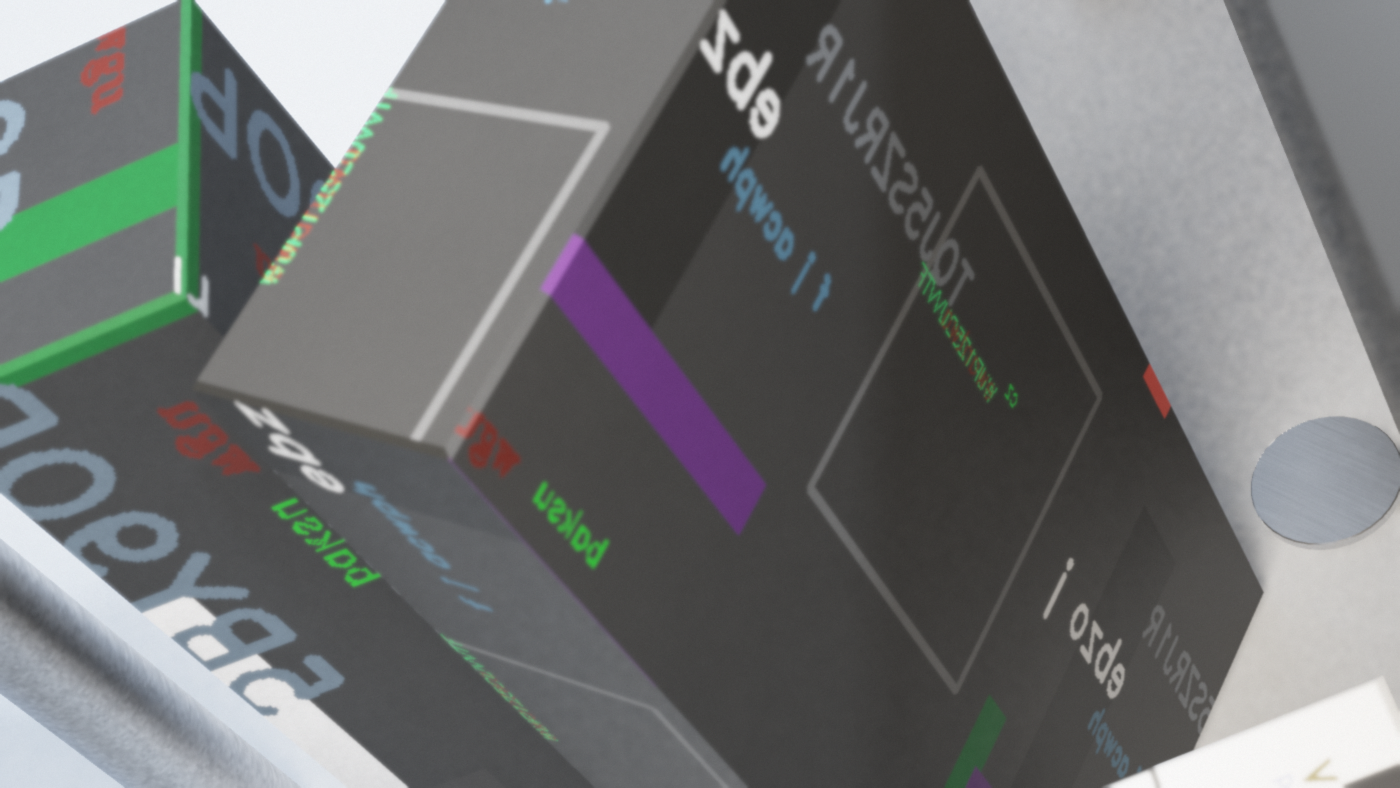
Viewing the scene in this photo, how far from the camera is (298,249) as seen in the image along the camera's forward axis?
25.8 cm

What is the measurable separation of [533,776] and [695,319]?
0.099 m

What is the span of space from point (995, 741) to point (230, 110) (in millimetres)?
130

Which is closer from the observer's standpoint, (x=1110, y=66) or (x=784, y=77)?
(x=784, y=77)

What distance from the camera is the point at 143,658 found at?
1.331ft

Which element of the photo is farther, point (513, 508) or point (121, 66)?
point (121, 66)

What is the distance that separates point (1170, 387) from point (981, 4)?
0.108m

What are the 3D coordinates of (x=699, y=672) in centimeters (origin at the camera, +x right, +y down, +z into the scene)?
(0.0, 3.1, 27.2)

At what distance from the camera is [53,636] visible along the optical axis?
1.257 feet

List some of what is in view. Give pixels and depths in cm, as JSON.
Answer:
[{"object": "coin", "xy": [1327, 483], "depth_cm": 39.7}]

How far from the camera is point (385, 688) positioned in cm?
31.5

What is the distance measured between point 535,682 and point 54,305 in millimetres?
70

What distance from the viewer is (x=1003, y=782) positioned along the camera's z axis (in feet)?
1.095

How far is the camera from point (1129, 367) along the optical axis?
1.117 ft

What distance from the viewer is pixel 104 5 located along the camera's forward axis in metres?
0.627

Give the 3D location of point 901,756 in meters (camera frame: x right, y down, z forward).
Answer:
(0.025, 0.045, 0.311)

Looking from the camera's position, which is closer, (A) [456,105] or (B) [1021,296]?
(A) [456,105]

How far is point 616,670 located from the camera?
26.8 centimetres
